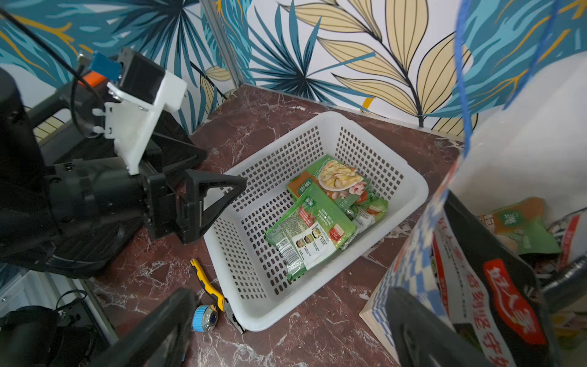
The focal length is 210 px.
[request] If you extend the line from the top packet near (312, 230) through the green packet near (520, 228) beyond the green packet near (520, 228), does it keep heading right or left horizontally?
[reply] right
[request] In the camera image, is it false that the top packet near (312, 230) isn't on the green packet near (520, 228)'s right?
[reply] no
